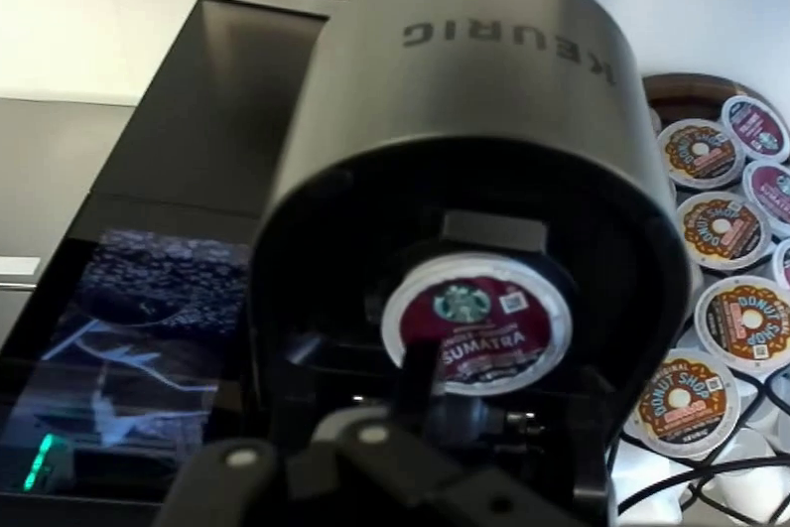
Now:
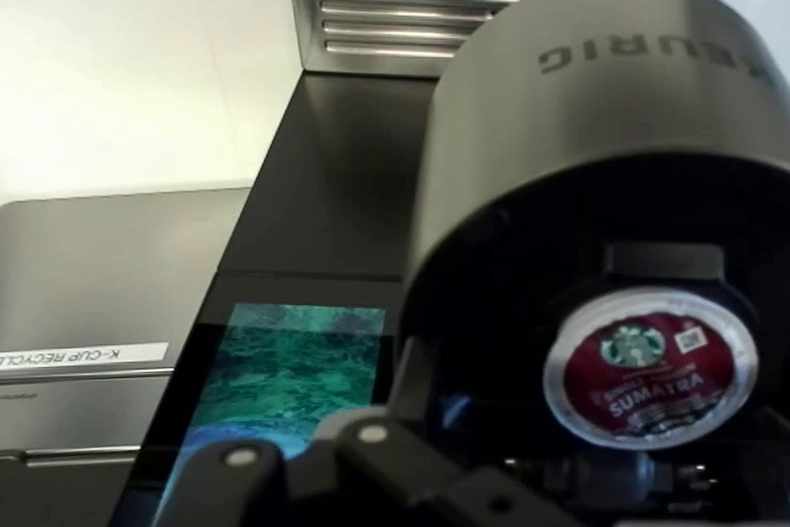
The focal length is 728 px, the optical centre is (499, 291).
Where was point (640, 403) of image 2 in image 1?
[469, 354]
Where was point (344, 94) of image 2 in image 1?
[240, 24]
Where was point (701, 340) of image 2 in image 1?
[522, 304]
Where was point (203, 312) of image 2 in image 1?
[73, 230]
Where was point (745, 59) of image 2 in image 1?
[593, 54]
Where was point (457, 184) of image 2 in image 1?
[317, 139]
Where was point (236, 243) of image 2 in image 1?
[112, 166]
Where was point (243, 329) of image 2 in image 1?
[111, 252]
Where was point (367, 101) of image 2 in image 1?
[265, 34]
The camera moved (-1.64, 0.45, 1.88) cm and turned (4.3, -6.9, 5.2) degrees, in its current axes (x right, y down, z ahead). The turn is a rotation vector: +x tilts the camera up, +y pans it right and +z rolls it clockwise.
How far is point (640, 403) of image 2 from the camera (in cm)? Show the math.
In image 1: (469, 354)
Lens distortion: small
With the camera's turn undone = (469, 354) rotated by (-4.3, 6.9, -5.2) degrees = (565, 408)
Shift in x = 565 - 640 = -75 px
Pixels from centre = 565 - 499 = 66 px
Depth = (focal length * move right - pixels from centre * move ahead) / shift = (728 * (-1.64) - 66 * 1.88) / (-75) = (-1193.92 - 124.08) / (-75) = -1318 / (-75) = 17.6 cm
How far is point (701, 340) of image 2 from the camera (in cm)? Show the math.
In image 1: (522, 304)
Lens distortion: small
With the camera's turn undone = (522, 304) rotated by (-4.3, 6.9, -5.2) degrees = (614, 353)
Shift in x = 614 - 701 = -87 px
Pixels from centre = 614 - 499 = 115 px
Depth = (focal length * move right - pixels from centre * move ahead) / shift = (728 * (-1.64) - 115 * 1.88) / (-87) = (-1193.92 - 216.2) / (-87) = -1410.12 / (-87) = 16.2 cm
